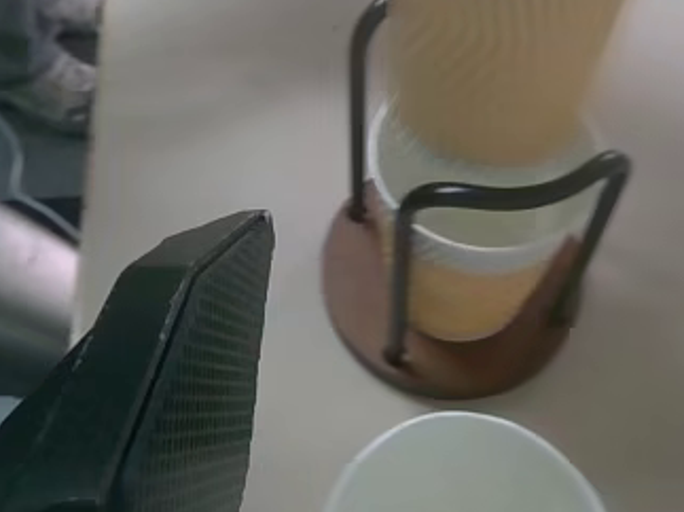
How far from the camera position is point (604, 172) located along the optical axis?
22.7cm

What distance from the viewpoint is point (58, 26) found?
1268 mm

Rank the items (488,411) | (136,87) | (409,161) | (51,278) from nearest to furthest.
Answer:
(409,161), (488,411), (136,87), (51,278)

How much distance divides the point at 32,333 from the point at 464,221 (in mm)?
360

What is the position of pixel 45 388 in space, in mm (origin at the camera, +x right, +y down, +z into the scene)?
(-23, 10, 69)

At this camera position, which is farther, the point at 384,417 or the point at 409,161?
the point at 384,417

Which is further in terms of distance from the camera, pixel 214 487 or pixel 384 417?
pixel 384 417

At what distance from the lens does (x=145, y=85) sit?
38.4cm

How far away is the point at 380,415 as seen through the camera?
31.2 centimetres

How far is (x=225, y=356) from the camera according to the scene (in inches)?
3.42

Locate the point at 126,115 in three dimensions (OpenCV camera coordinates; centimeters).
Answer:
(-9.5, -6.3, 37.7)

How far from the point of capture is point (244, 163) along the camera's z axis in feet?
1.195

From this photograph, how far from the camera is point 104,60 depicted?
1.287 feet

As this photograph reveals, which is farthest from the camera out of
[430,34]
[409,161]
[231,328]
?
[409,161]

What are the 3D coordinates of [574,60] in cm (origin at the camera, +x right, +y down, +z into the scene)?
(5.7, -4.8, 19.6)

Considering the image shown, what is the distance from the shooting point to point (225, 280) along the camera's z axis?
87 mm

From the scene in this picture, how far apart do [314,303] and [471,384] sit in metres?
0.068

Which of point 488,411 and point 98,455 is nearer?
point 98,455

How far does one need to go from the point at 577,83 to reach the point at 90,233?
21.8cm

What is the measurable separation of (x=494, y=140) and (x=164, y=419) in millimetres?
165

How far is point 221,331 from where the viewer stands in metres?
0.085

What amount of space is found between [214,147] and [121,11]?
96 millimetres

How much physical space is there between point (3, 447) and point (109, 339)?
0.037 feet
